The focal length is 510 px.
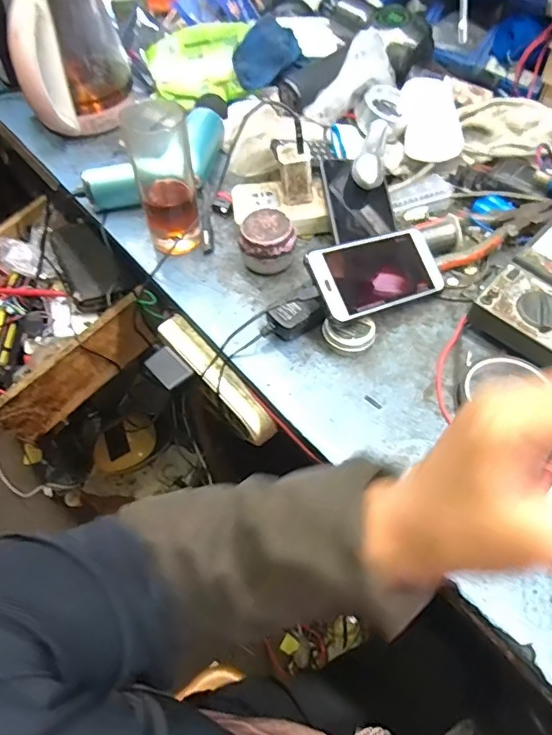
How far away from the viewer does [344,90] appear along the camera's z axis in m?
0.703

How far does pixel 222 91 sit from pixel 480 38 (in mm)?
443

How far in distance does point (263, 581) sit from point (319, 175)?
469mm

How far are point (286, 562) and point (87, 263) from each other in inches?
22.58

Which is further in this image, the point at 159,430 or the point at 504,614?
the point at 159,430

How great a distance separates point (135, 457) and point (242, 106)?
2.590ft

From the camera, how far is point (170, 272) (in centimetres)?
58.5

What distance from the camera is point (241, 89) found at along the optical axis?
754 millimetres

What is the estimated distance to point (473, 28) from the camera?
83.8cm

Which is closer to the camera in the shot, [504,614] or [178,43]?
[504,614]

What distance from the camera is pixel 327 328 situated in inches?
20.00

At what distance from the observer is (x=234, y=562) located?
11.98 inches

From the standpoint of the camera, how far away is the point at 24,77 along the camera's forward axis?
663mm

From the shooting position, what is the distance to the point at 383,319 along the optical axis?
54.0cm

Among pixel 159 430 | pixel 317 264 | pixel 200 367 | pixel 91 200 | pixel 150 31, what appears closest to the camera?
pixel 317 264

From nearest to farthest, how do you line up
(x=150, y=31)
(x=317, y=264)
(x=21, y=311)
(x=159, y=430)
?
(x=317, y=264)
(x=21, y=311)
(x=150, y=31)
(x=159, y=430)

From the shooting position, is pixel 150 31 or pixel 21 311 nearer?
pixel 21 311

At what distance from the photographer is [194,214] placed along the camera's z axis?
589 millimetres

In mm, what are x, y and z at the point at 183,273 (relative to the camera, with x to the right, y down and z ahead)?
(-106, -108, 585)

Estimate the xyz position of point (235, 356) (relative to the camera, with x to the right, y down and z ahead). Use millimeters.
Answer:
(-41, -11, 510)

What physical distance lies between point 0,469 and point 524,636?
135.4cm

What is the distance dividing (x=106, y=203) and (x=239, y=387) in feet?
1.036

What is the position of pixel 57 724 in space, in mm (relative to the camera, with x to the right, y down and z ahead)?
(-80, 131, 187)
